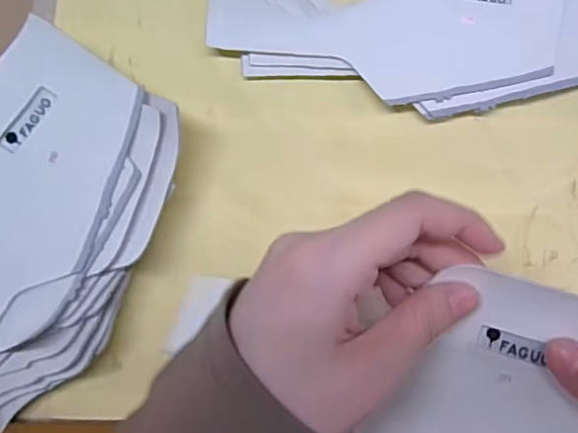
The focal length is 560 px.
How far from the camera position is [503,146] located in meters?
0.291

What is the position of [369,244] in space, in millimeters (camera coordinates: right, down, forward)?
(29, 9, 196)

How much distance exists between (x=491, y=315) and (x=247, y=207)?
149mm

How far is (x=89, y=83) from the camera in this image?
30.8 centimetres

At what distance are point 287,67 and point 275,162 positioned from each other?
5.3 centimetres

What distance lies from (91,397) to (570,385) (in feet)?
0.790

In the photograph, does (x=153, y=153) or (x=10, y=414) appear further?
(x=10, y=414)

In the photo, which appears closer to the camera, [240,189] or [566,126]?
[566,126]

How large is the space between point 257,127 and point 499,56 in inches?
5.46

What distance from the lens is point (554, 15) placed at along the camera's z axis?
26.8 centimetres

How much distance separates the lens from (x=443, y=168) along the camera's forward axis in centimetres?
29.8

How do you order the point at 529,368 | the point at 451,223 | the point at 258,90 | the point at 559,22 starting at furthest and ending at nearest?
the point at 258,90 > the point at 559,22 > the point at 529,368 > the point at 451,223

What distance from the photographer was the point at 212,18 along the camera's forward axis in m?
0.310

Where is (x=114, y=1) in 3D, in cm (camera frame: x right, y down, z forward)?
(-9.6, -12.4, 33.3)

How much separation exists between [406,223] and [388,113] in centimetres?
11.9

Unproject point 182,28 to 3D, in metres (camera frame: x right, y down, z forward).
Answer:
(-0.058, -0.109, 0.327)

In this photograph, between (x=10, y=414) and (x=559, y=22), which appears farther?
(x=10, y=414)

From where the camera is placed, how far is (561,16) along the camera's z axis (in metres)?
0.267

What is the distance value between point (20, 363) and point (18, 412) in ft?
0.087

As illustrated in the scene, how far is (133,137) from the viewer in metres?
0.302

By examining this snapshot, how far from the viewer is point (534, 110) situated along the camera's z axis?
0.284 m

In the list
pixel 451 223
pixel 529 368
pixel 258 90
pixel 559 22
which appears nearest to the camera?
pixel 451 223

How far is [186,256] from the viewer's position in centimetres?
33.0
